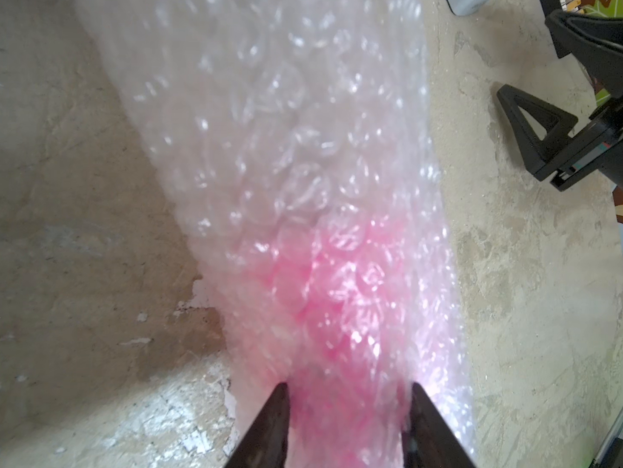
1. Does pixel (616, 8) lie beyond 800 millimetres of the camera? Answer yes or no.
No.
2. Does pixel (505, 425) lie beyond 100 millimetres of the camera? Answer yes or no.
Yes.
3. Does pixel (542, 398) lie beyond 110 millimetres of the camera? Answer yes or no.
Yes.
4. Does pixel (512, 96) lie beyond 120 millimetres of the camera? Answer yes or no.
Yes.
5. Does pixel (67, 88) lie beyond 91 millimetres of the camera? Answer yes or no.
Yes.
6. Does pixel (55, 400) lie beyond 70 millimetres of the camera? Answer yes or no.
Yes.
